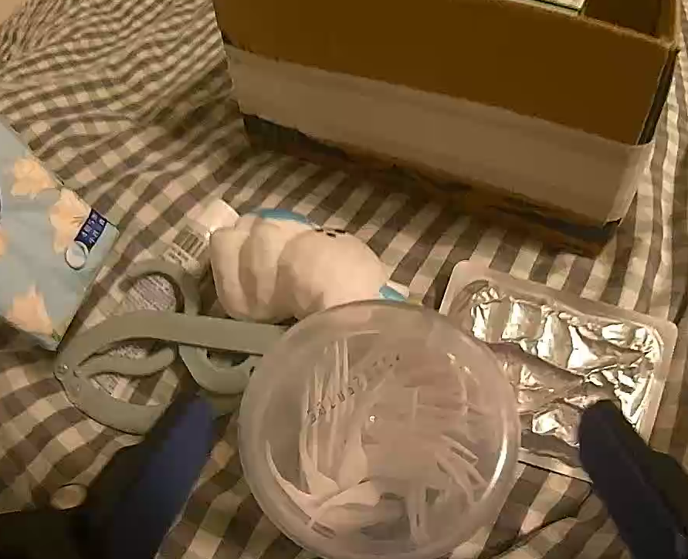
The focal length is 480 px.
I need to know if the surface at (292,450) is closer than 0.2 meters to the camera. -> Yes
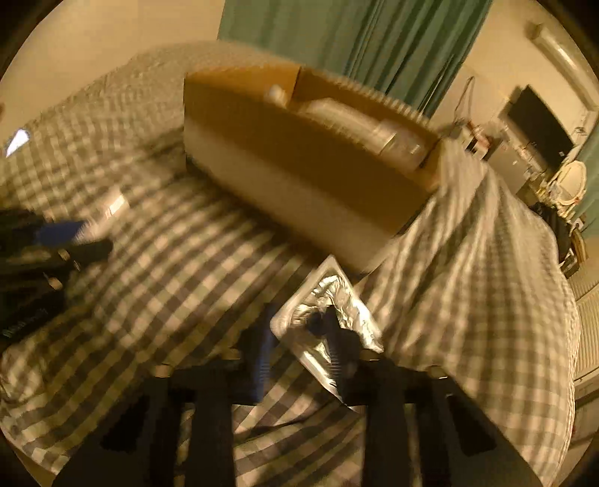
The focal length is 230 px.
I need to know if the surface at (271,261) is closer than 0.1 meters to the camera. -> No
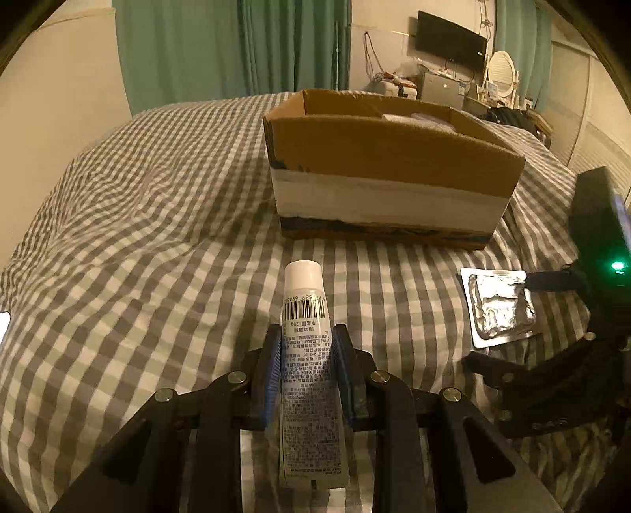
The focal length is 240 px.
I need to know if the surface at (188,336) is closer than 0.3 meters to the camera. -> Yes
